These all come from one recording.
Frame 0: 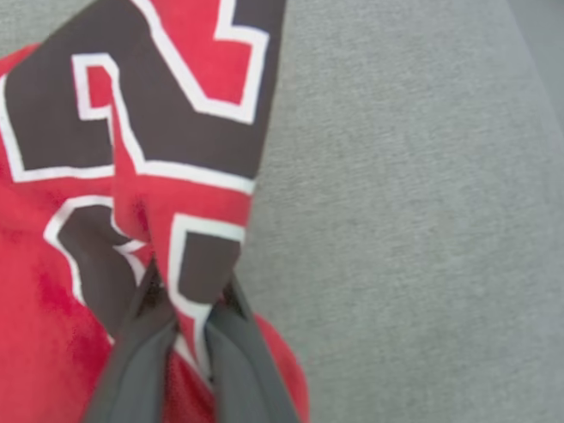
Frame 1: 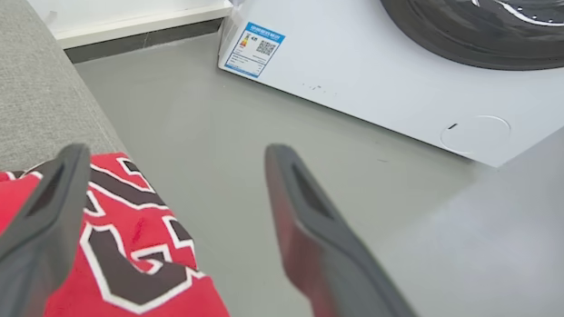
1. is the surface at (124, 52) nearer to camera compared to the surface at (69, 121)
nope
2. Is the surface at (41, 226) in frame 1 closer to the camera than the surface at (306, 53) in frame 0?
yep
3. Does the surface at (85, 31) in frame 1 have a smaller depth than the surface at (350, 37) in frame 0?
nope
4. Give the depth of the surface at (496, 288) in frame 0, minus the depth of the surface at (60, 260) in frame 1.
12.6cm
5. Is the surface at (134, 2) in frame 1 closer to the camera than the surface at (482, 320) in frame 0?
nope
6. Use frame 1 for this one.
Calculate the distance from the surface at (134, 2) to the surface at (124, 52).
8.9cm
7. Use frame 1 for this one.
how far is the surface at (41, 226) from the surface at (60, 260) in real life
0.9cm
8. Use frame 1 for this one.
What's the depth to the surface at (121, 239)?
17.7cm
